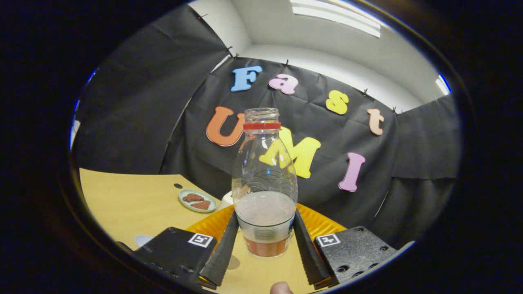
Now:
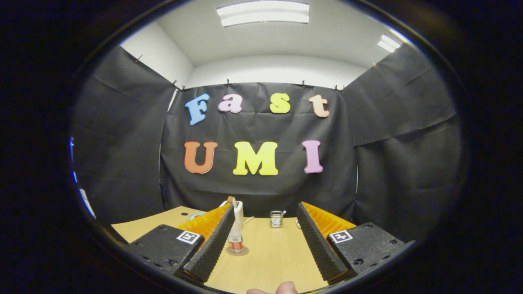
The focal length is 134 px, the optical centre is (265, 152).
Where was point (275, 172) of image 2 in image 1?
[307, 175]
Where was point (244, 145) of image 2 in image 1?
[284, 131]
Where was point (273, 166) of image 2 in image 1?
[307, 168]
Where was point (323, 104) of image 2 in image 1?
[379, 121]
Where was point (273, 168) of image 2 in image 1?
[306, 169]
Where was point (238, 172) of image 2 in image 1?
[265, 160]
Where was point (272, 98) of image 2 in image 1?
[330, 94]
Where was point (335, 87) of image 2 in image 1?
[393, 108]
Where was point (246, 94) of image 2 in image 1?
[303, 81]
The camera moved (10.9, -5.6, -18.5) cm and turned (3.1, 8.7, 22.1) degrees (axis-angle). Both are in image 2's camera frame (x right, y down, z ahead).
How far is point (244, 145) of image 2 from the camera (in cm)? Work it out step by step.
Match in image 1: (284, 131)
Lens distortion: small
Corrected for the turn = (284, 131) rotated by (-3.1, -8.7, -22.1) degrees = (256, 137)
Shift in x = 256 - 244 = 12 px
Pixels from centre = 256 - 265 = -9 px
Depth = (focal length * move right - pixels from centre * move ahead) / shift = (134 * 10.9 - (-9) * (-18.5)) / 12 = (1460.6 - 166.5) / 12 = 1294.1 / 12 = 107.8 cm
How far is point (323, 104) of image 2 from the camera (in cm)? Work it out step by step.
Match in image 1: (379, 121)
Lens distortion: too large to triangulate
Estimated depth ~ 116.5 cm
